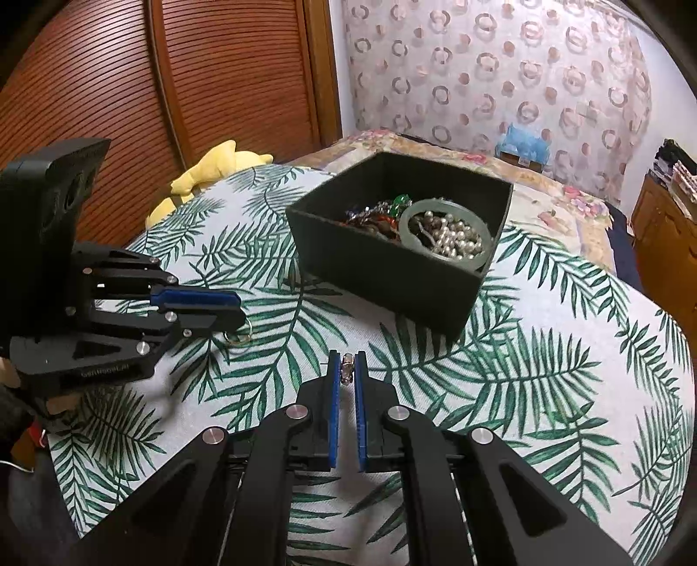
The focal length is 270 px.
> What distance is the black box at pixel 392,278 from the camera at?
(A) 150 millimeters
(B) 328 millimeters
A
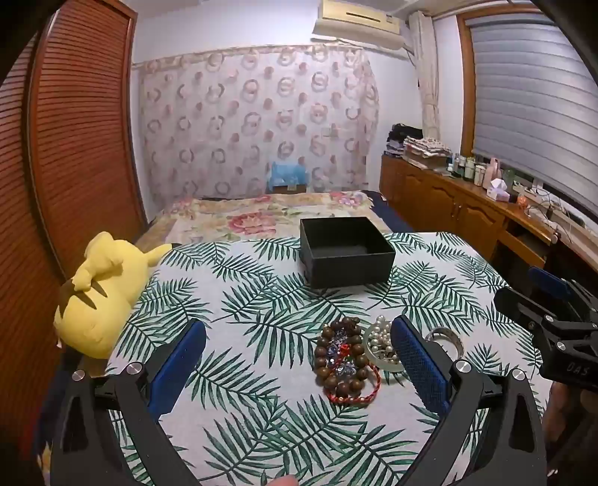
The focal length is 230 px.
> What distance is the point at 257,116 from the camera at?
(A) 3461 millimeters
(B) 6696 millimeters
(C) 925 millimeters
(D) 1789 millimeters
D
